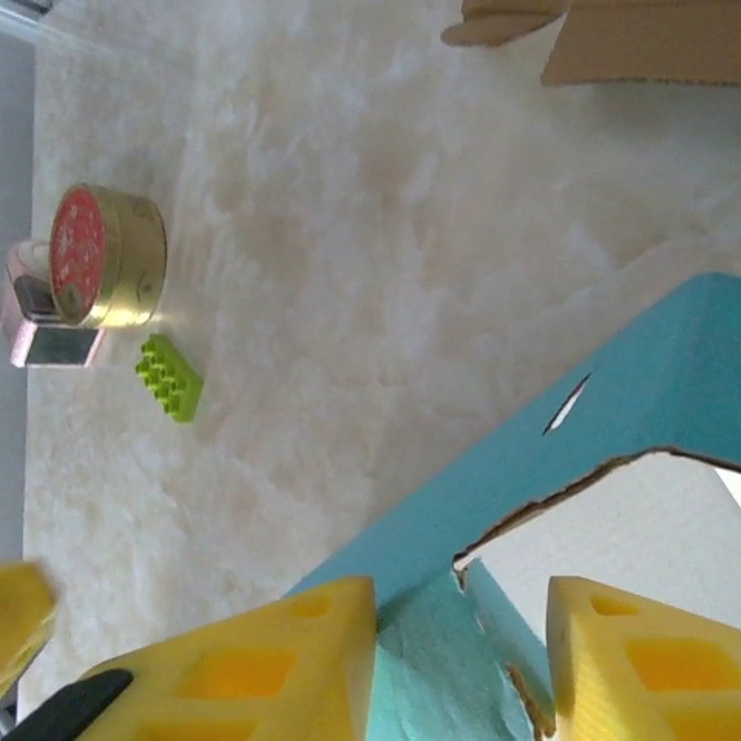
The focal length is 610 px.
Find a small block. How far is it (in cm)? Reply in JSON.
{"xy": [169, 378], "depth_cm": 38.6}
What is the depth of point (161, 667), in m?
0.064
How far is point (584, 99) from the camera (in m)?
0.220
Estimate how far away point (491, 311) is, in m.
0.245
